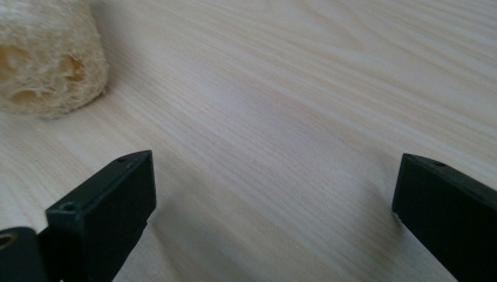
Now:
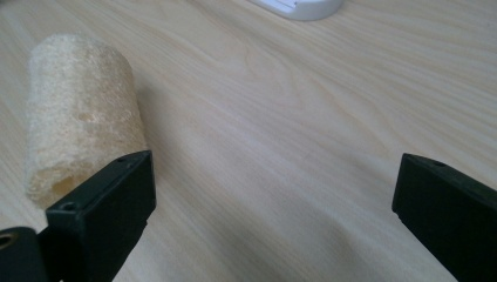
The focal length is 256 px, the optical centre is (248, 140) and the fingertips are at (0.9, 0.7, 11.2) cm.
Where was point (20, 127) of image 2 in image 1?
out of view
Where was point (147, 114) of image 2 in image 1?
[103, 26]
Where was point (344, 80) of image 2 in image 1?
out of view
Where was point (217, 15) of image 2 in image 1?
out of view
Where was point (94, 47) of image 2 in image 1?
out of view
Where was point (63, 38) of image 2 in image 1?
out of view
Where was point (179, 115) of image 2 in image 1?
[139, 25]
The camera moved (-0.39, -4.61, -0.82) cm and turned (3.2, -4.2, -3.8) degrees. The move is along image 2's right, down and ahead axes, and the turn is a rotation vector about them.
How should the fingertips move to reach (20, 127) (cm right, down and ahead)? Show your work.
In image 1: out of view, so can't triangulate
Estimated depth ≈ 16.3 cm
Right of the camera ≈ -14.7 cm
Down from the camera ≈ -0.9 cm
Offset = (right, down, depth) - fingertips = (-14.7, -0.9, 16.3) - (0.9, 0.7, 11.2) = (-15.6, -1.6, 5.1) cm
Would closing now pinch that exact spot? no
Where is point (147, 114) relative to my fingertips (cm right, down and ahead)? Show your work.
In image 1: (103, 26)
Lens distortion: small
Without the rotation = (103, 26) rotated by (-3.2, 4.2, 3.8) degrees = (137, 38)
Disparity in y = 38 - 114 = -76 px
Pixels from centre = 38 - 140 = -102 px
Depth = (focal length × move down - pixels from centre × move ahead) / disparity = (256 × (-4.61) - (-102) × (-0.82)) / (-76) = (-1180.16 - 83.64) / (-76) = -1263.8 / (-76) = 16.6 cm
Right of the camera = (x - centre x) × depth / focal length = (147 - 248) × 16.6 / 256 = -6.5 cm
Down from the camera = (y - centre y) × depth / focal length = (114 - 140) × 16.6 / 256 = -1.7 cm
Offset = (right, down, depth) - fingertips = (-6.5, -1.7, 16.6) - (0.9, 0.7, 11.2) = (-7.4, -2.4, 5.4) cm
Would closing now pinch that exact spot? no
